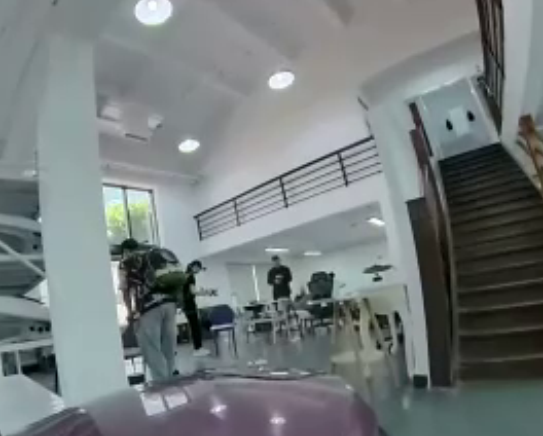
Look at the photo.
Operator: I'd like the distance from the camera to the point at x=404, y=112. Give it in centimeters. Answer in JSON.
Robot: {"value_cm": 634.4}
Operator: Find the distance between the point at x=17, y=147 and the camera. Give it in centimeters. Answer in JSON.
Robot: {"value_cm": 211.7}
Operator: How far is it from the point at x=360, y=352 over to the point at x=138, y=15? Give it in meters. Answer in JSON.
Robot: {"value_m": 5.162}
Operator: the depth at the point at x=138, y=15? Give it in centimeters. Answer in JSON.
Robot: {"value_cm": 419.2}
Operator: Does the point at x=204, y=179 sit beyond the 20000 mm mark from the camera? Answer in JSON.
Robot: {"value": false}
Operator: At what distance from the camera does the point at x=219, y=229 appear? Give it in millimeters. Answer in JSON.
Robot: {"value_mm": 8318}
